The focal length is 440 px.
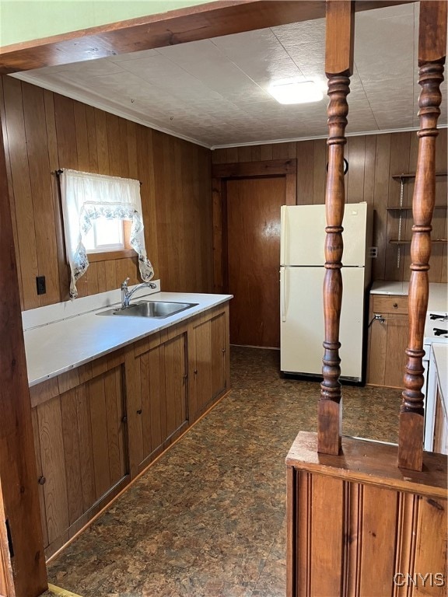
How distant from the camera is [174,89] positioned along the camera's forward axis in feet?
9.38

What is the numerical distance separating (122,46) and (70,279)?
187 cm

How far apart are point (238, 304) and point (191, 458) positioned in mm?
2612

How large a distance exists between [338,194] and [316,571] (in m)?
1.00

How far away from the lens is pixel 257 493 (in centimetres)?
242

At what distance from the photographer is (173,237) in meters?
4.18

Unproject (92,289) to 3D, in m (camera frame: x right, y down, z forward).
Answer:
(-0.93, -0.06, 3.14)

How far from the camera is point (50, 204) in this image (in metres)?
2.73

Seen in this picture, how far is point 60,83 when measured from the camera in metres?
2.66

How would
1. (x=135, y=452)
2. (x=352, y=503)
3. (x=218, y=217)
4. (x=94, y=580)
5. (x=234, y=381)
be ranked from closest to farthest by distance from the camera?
(x=352, y=503) → (x=94, y=580) → (x=135, y=452) → (x=234, y=381) → (x=218, y=217)

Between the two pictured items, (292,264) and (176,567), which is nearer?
(176,567)

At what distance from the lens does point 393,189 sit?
4285 millimetres

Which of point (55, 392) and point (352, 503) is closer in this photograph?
point (352, 503)

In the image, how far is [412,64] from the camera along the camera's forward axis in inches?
98.8

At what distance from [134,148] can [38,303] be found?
1.56m

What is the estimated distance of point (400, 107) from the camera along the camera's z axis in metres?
3.44

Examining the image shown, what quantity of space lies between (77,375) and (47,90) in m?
1.77

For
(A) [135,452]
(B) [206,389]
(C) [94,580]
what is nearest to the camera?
(C) [94,580]

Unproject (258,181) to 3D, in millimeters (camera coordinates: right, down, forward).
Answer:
(384, -1299, 4914)

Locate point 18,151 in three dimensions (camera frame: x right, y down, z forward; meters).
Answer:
(-1.16, -0.83, 2.50)

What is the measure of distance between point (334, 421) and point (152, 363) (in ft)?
5.50

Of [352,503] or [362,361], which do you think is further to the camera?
[362,361]

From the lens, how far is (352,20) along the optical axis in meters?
1.04
